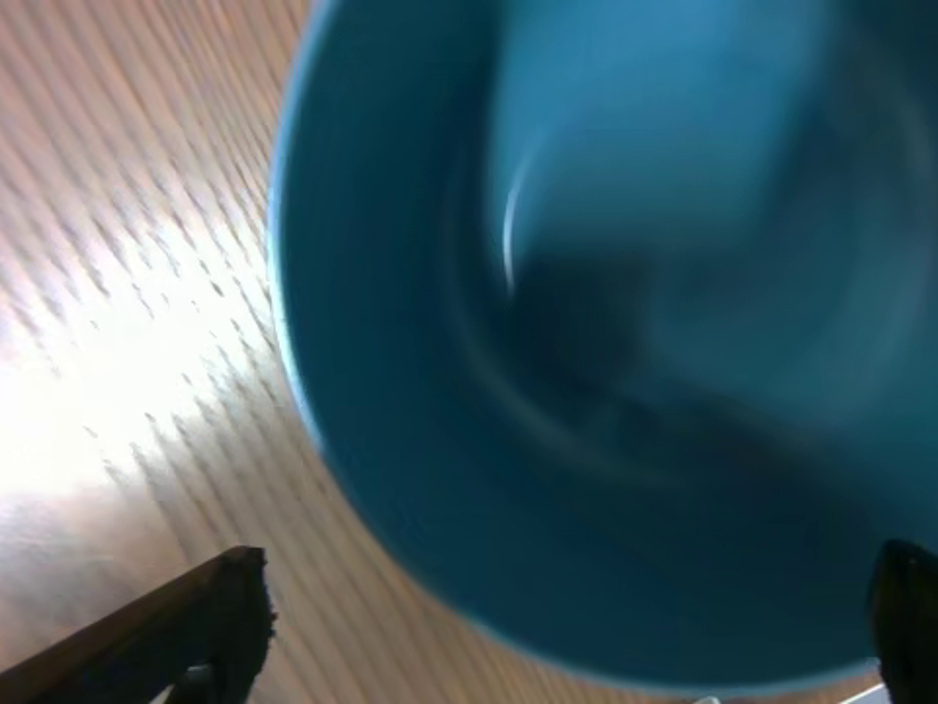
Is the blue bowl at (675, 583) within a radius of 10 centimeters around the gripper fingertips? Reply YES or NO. YES.
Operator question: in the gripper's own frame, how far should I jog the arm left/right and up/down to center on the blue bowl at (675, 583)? Right: 2.9 centimeters; down: 4.5 centimeters.
